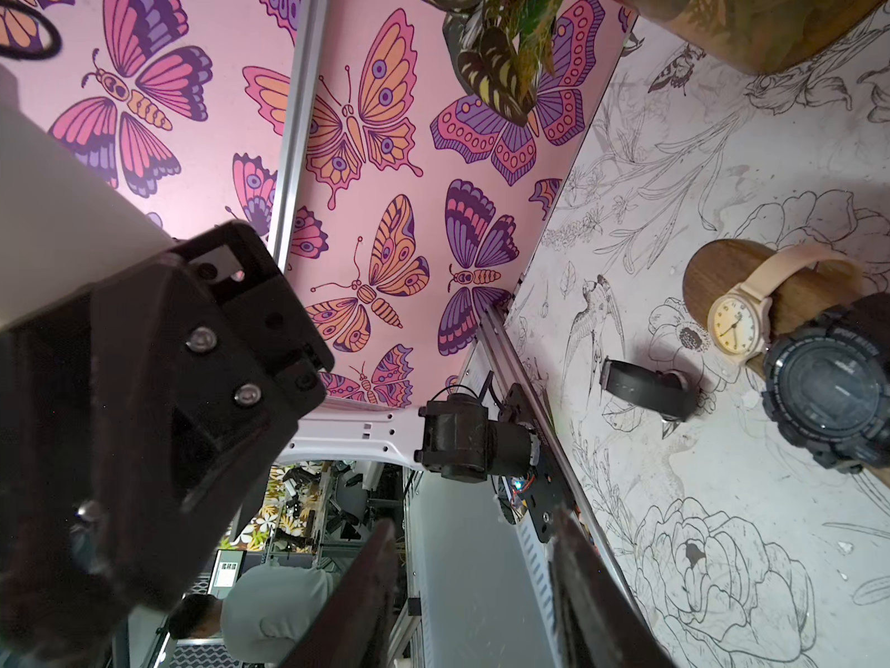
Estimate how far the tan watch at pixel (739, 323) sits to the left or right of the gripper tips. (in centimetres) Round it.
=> right by 13 cm
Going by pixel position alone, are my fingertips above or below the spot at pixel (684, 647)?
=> above
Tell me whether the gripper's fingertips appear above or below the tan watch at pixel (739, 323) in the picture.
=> below
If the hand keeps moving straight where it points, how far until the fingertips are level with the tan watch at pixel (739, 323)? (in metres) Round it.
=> 0.11 m
